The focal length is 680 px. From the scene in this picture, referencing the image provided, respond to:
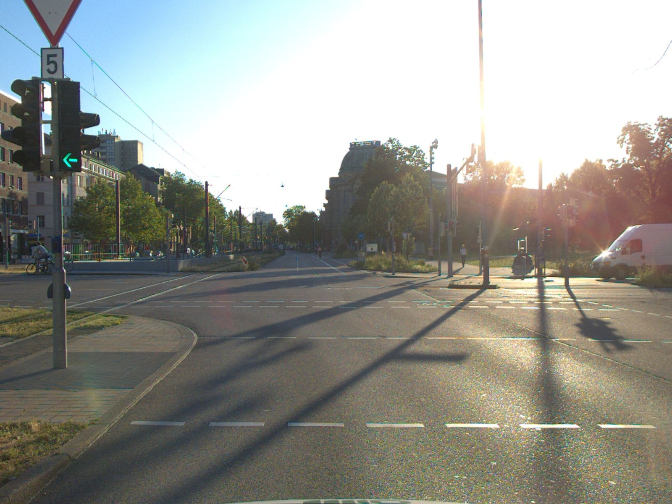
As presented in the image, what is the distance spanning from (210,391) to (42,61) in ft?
14.5

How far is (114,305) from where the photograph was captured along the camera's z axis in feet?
61.3

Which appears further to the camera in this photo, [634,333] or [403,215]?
[403,215]

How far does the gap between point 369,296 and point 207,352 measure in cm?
1211

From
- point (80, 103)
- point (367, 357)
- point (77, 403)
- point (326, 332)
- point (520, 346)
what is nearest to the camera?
point (77, 403)

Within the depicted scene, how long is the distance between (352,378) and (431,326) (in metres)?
5.67

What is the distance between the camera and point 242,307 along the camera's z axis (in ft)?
58.2

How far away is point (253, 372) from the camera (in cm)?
856

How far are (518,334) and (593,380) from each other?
429 centimetres

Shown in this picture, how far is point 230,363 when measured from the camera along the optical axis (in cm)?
904

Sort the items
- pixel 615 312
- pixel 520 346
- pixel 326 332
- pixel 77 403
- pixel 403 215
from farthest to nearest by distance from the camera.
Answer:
pixel 403 215
pixel 615 312
pixel 326 332
pixel 520 346
pixel 77 403

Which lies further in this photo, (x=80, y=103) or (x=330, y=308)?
(x=330, y=308)

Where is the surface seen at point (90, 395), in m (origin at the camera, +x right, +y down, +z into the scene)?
(-2.56, 1.41, 7.00)

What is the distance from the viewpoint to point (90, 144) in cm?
856

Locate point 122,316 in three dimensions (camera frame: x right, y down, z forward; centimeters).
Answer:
(-499, 142, 1570)

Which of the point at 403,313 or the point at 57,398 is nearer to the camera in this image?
the point at 57,398

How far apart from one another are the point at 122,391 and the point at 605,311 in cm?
1370

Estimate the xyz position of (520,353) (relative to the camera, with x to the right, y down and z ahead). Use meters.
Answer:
(2.76, 1.45, 10.23)

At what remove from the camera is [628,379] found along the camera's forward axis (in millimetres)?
8254

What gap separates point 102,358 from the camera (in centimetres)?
944

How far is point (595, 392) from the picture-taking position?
7523 millimetres

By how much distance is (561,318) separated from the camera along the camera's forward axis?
15.5 m

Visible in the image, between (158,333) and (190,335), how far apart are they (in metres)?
0.62
